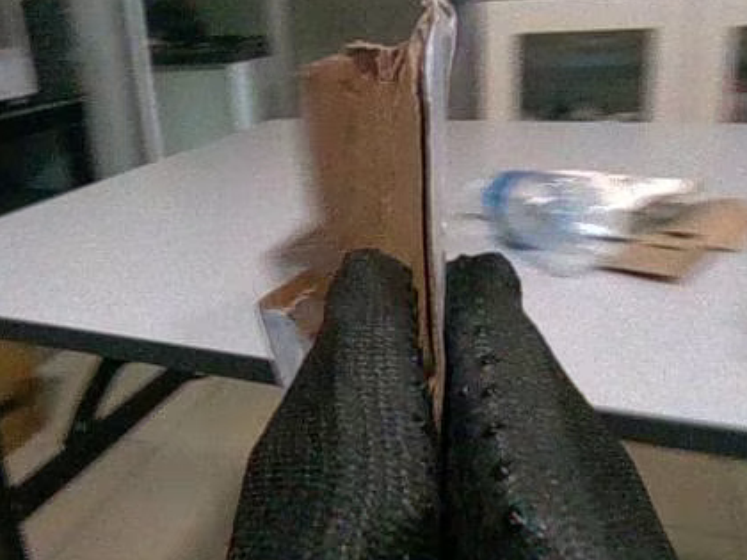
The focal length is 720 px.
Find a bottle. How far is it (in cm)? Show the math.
Location: (541, 212)
Edges: (487, 216), (593, 227)
Size in the image = sqrt((593 - 487)^2 + (227 - 216)^2) = 107 px
True size ≈ 6.9 cm
Depth = focal length * true size / size in the image = 720 * 6.9 / 107 = 46.4 cm
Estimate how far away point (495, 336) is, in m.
0.075
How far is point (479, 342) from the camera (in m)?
0.075
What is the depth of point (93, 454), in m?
0.761
